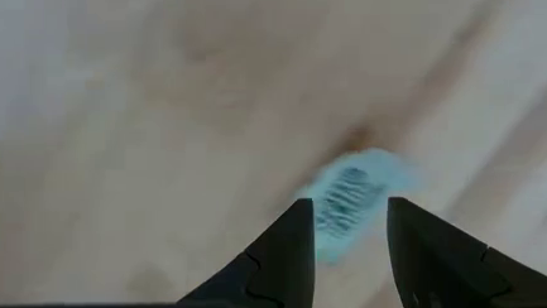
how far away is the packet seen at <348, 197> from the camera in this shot About 6.3 in.
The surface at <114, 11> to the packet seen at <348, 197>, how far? Close to 4.1 in.
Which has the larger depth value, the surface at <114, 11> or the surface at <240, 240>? That's the surface at <240, 240>.
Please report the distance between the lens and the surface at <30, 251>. It's roughly 6.2 in from the lens.
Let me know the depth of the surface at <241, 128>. It's roughly 5.8 in from the lens.
